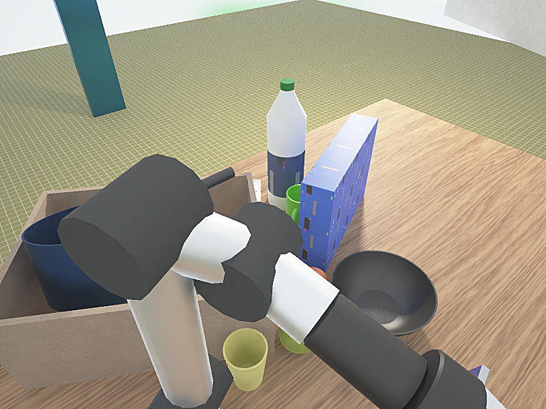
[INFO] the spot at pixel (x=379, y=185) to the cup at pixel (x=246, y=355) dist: 0.60 metres.
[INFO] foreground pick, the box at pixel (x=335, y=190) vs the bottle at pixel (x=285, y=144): The box.
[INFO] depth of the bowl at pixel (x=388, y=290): 0.72 metres.
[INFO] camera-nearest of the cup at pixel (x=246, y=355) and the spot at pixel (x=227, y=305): The spot at pixel (x=227, y=305).
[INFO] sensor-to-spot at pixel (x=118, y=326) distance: 0.52 metres.
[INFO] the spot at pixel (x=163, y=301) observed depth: 0.26 metres.
